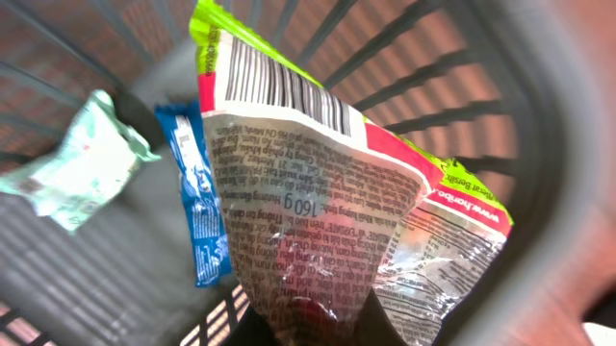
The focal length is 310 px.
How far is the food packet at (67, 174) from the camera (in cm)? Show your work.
Actual size ≈ 10.5 cm
Endpoints: (33, 204), (125, 126)
Apparent size = √((125 − 33)² + (204 − 126)²) = 121 px
Distance = focal length × actual size ÷ apparent size = 310 × 10.5 ÷ 121 = 26.9 cm
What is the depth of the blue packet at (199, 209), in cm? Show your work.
Actual size ≈ 19.1 cm
Endpoints: (176, 104), (215, 283)
Apparent size = √((215 − 176)² + (283 − 104)²) = 183 px
Distance = focal length × actual size ÷ apparent size = 310 × 19.1 ÷ 183 = 32.4 cm
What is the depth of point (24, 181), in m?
0.270
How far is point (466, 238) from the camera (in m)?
0.112
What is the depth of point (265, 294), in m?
0.070
